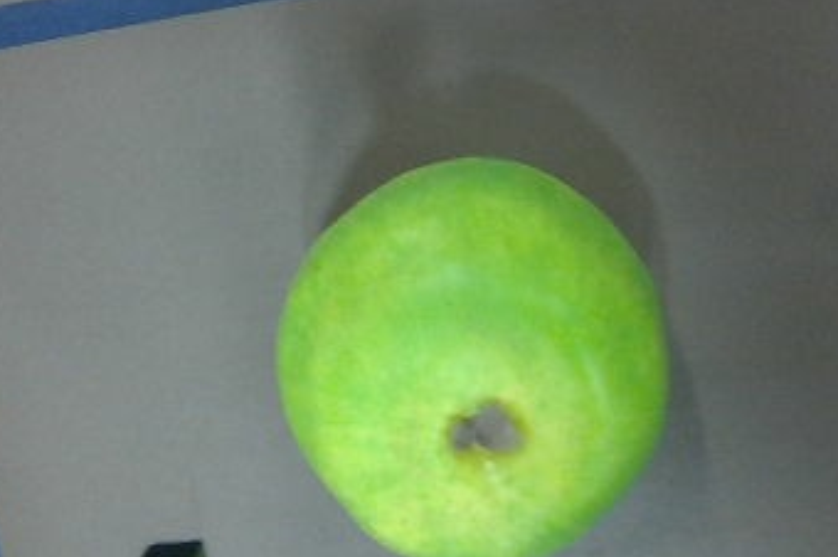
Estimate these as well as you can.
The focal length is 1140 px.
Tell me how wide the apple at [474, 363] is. 7.5 centimetres
